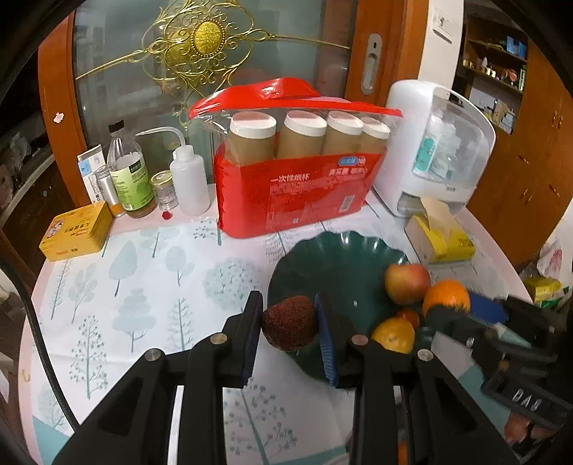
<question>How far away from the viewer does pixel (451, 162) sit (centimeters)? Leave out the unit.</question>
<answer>34.4</answer>
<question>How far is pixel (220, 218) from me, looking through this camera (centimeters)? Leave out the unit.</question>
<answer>33.4</answer>
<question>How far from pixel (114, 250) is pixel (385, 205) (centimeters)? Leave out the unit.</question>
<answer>56.8</answer>
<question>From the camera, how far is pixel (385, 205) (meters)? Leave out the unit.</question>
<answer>0.460</answer>
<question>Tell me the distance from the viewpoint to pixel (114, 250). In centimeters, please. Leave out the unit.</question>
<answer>31.5</answer>
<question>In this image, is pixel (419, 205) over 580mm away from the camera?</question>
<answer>no</answer>
